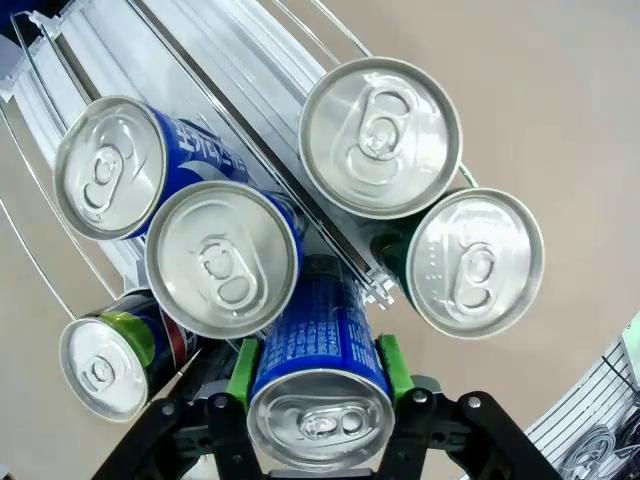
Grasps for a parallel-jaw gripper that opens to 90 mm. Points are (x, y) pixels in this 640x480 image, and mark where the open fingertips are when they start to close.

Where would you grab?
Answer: [[347, 253], [468, 149]]

